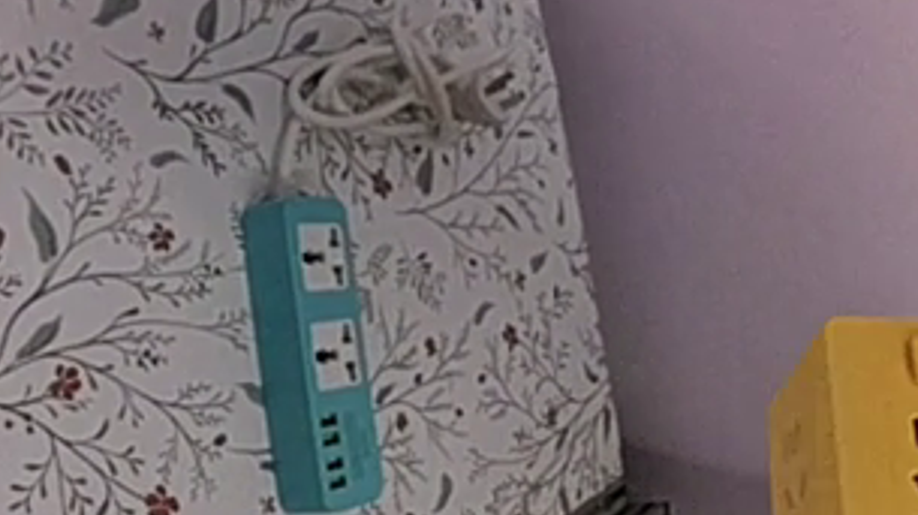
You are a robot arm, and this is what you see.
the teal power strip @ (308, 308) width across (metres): 0.05
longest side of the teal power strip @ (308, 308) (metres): 0.15
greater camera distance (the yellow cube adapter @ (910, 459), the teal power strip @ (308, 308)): teal power strip
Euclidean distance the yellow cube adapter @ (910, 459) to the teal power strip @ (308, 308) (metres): 0.33
